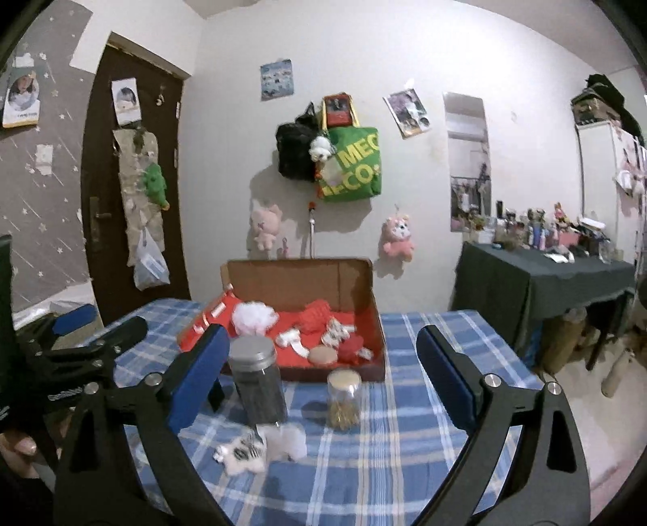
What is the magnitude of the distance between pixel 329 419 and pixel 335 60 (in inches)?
66.94

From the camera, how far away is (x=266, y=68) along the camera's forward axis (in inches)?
48.95

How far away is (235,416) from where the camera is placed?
0.286 m

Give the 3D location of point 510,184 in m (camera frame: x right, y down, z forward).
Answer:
(1.219, -0.472, 1.215)

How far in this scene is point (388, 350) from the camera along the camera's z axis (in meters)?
0.444

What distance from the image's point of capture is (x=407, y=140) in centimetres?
126.3

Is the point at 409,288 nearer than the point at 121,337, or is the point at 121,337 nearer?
the point at 121,337

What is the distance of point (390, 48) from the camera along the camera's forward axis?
44.01 inches

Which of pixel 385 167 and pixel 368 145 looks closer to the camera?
pixel 368 145

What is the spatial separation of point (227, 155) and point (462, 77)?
1623 millimetres

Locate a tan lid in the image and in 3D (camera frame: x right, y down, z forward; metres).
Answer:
(344, 378), at (0.028, 0.143, 0.272)

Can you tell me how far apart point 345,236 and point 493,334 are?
42.78 inches

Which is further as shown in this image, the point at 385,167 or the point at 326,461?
the point at 385,167

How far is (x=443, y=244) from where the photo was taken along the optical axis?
4.492 feet

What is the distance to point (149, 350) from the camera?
418 mm

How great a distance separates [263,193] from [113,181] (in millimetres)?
902

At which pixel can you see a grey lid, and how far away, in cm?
(252, 350), 25.3 cm

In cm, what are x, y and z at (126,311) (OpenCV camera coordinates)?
(-104.8, 28.9, 101.8)

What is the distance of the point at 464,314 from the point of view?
0.541 meters
